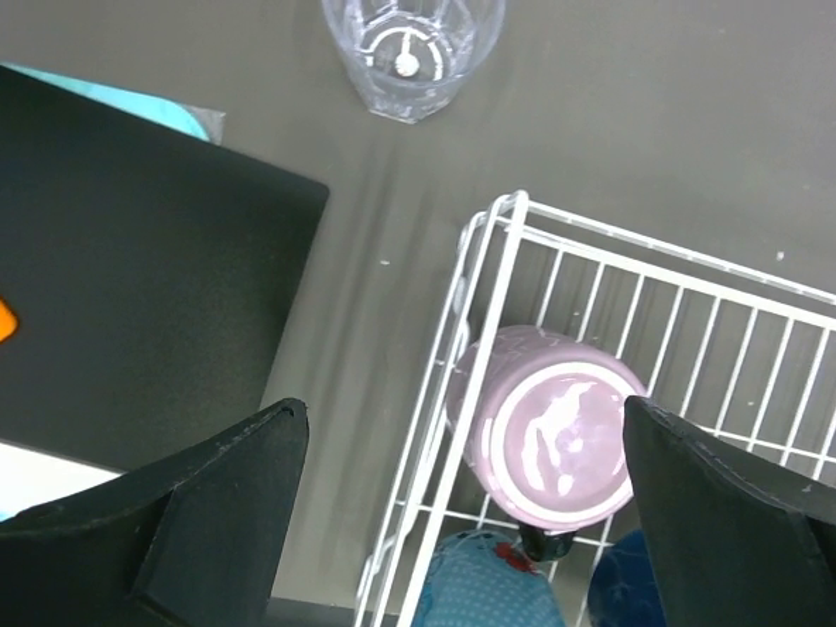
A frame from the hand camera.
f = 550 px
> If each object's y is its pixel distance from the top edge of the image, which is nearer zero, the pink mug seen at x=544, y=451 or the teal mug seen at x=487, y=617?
the pink mug
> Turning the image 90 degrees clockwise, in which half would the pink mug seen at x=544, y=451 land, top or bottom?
bottom
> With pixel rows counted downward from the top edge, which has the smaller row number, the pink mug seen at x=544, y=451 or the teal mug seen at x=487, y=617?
the pink mug
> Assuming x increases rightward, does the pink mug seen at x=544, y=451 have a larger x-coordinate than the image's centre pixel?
yes
